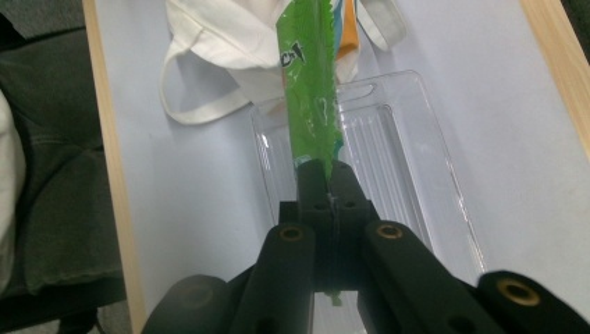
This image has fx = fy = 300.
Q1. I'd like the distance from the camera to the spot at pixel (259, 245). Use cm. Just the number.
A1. 31.4

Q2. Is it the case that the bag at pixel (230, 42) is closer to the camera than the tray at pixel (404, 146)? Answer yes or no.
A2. yes

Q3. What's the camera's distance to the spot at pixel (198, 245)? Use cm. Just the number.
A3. 31.5

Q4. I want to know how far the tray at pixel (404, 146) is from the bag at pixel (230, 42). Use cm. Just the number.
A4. 21.0

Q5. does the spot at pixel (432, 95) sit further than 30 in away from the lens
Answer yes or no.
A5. no

